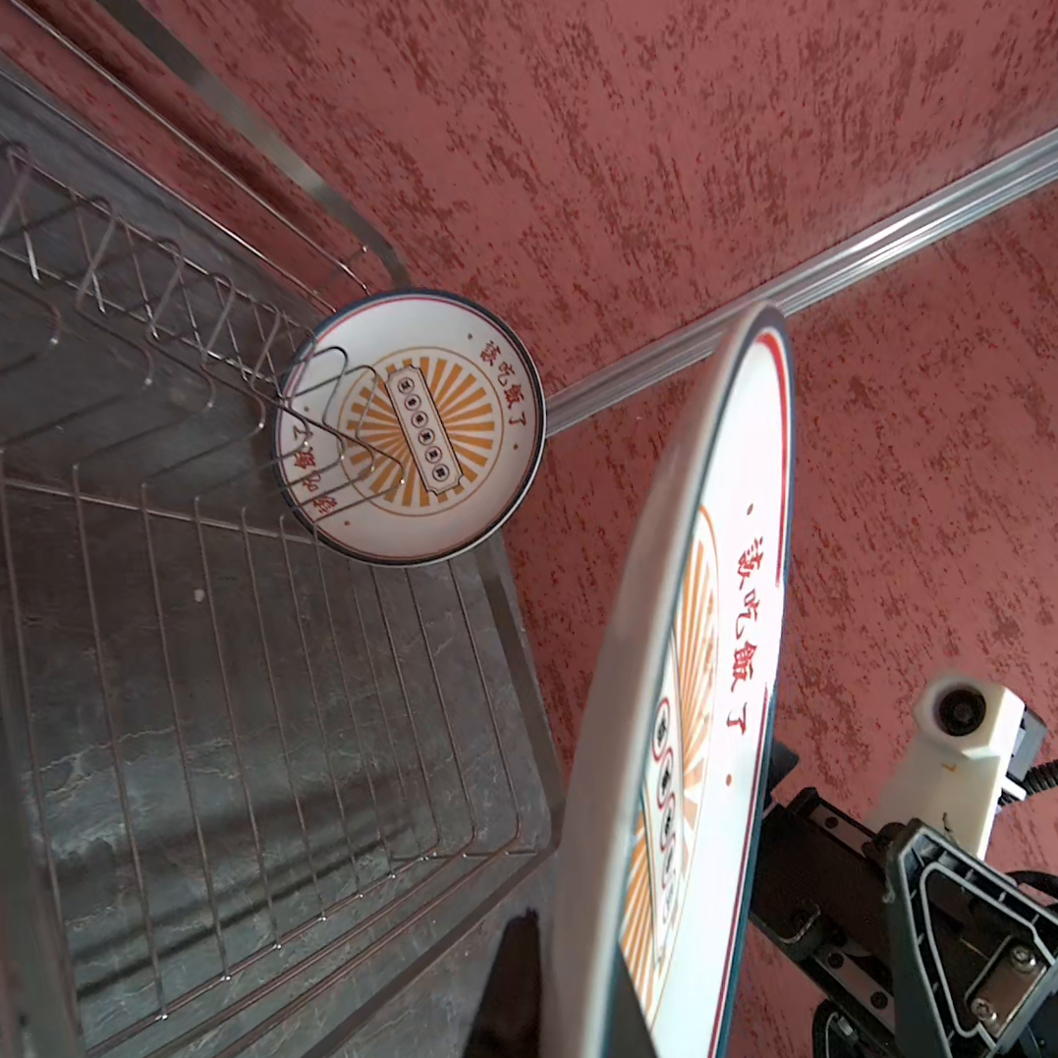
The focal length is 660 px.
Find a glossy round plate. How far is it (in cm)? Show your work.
Location: (410, 471)
Edges: (409, 291), (409, 564)
Apparent size = 564 − 291 = 273 px
True size ≈ 17.6 cm
Distance from the camera = focal length × true size ÷ apparent size = 660 × 17.6 ÷ 273 = 42.5 cm
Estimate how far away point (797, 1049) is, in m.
0.660
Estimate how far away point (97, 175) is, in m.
0.391
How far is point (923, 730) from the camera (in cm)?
29.4
